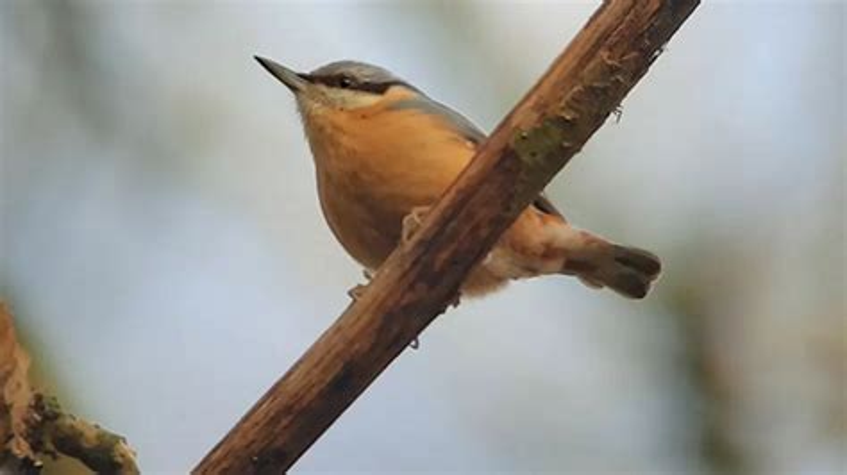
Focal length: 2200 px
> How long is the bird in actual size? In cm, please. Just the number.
13.3
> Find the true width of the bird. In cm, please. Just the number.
5.3
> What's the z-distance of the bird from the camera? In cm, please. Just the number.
62.9
